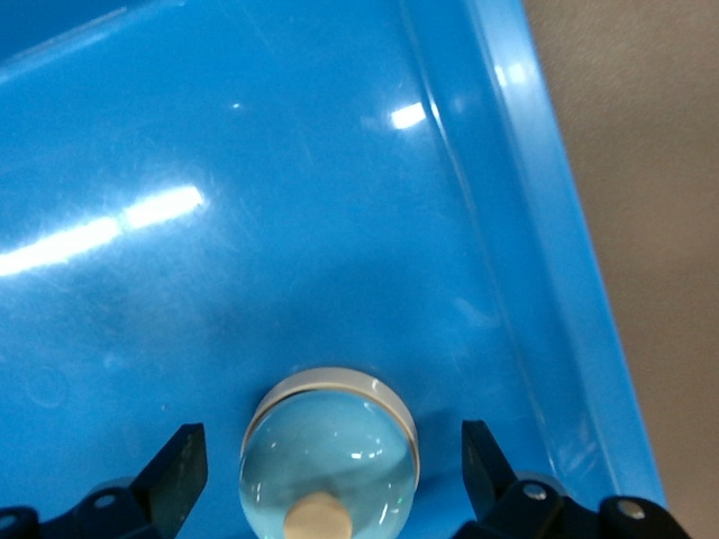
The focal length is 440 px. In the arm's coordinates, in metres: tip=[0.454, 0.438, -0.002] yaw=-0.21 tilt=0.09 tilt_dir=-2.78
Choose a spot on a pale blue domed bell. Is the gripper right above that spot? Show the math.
Pale blue domed bell: pixel (329, 467)
Spot straight below the gripper: (333, 429)
Error right in the picture ≈ 0.003 m
Error up in the picture ≈ 0.007 m, ignoring height (the point only appears below the landing spot because of the viewpoint)
Picture right, in the arm's axes = (cos(yaw), sin(yaw)) = (cos(-0.21), sin(-0.21)) = (0.978, -0.208)
Picture up, in the arm's axes = (-sin(yaw), cos(yaw)) = (0.208, 0.978)
Move = error right × picture right + error up × picture up = 0.003 × (0.978, -0.208) + 0.007 × (0.208, 0.978) = (0.004, 0.006) m
New position = tip + move = (0.454, 0.438) + (0.004, 0.006) = (0.458, 0.444) m
Distance to move = √(0.004² + 0.006²) = 0.007 m
Lined up (within 0.02 m)? 0.007 < 0.02, so yes
